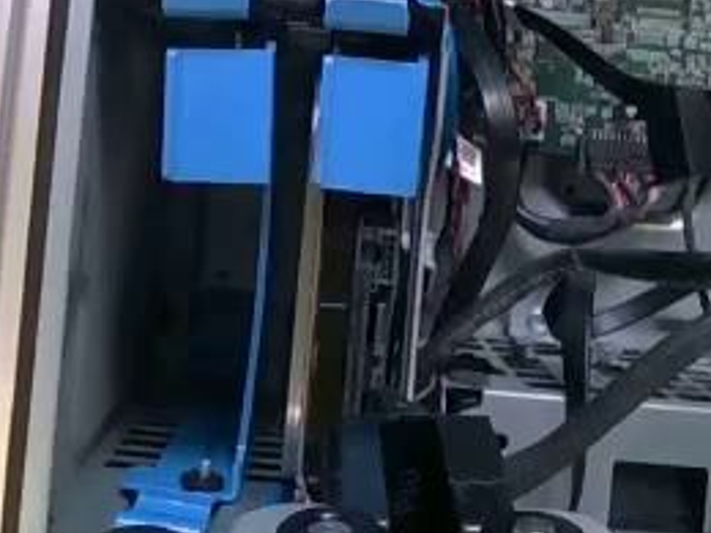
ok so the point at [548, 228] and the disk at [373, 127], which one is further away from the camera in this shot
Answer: The point at [548, 228].
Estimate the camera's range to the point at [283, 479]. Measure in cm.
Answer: Roughly 23.0 cm.
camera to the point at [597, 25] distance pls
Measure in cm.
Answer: Roughly 34.1 cm.
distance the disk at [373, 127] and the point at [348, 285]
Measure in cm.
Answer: Roughly 3.2 cm.
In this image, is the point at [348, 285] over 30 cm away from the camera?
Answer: No.
